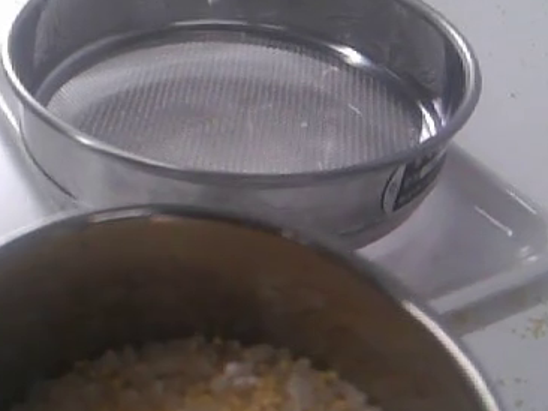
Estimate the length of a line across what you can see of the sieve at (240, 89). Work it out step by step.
Physical size ≈ 19.5 cm
Endpoints: (1, 56), (464, 121)
Size in the image = sqrt((464 - 1)^2 + (121 - 56)^2) = 468 px
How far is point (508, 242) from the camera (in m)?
0.329
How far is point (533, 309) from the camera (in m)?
0.304
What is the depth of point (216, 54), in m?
0.432
